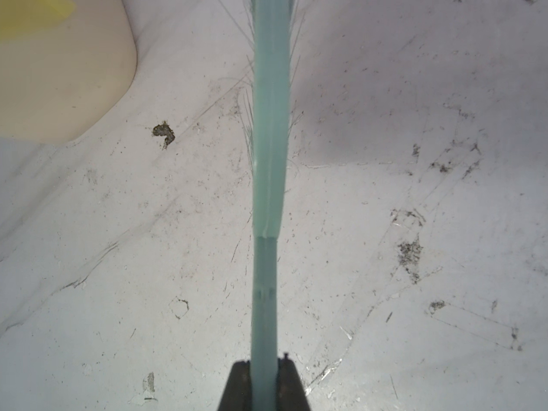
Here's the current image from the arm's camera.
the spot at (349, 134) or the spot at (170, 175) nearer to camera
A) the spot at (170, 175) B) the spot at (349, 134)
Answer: B)
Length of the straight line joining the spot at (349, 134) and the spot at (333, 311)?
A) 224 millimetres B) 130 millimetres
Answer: B)
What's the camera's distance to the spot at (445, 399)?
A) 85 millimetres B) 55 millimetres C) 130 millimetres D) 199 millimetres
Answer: D)
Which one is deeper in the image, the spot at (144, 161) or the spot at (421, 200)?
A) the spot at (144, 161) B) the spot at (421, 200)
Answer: A)
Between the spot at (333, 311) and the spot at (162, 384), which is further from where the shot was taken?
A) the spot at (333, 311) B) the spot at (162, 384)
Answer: B)
